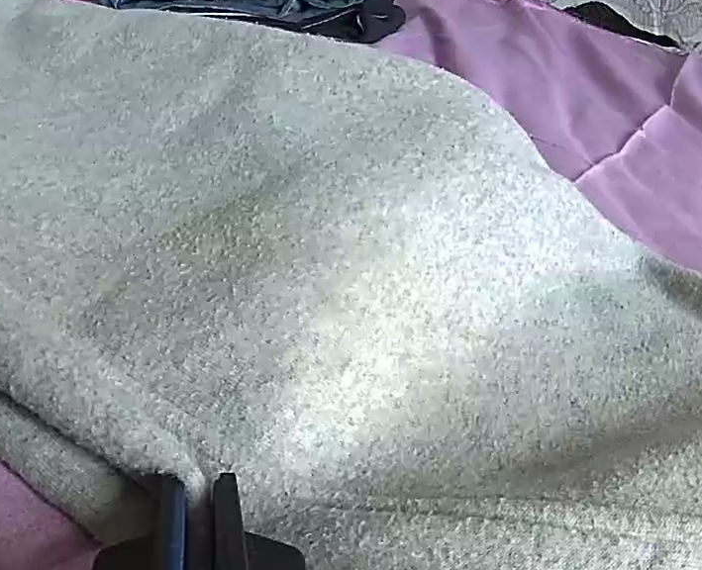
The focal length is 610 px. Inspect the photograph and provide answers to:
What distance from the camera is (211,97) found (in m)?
0.213

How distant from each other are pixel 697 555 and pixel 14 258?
19.1cm

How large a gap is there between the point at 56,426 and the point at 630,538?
0.127m

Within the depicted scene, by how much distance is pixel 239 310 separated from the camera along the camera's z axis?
0.148 m

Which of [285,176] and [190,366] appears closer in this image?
[190,366]

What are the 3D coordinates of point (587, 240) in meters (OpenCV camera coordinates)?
(0.081, -0.016, 0.197)

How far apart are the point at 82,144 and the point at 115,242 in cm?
5.6

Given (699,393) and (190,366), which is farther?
(699,393)

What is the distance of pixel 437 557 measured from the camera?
0.356ft

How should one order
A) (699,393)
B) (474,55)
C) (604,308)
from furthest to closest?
(474,55) > (604,308) > (699,393)

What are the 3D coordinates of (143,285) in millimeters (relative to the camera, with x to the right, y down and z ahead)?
(-55, 0, 155)

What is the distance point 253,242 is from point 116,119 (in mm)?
89

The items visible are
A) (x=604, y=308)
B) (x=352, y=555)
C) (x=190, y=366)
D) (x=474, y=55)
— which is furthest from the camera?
(x=474, y=55)

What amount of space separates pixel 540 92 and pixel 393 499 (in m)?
0.424

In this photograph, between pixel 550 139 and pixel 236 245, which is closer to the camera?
pixel 236 245

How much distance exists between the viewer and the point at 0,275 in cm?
15.1

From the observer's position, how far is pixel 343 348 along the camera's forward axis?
14.4 cm

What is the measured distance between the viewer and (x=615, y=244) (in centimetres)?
20.3

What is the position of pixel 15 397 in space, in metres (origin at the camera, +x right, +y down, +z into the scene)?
(-0.078, 0.026, 0.125)

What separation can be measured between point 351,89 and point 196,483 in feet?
0.492

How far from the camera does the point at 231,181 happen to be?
182 millimetres

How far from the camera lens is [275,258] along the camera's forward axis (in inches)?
6.23

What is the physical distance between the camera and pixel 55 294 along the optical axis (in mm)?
151
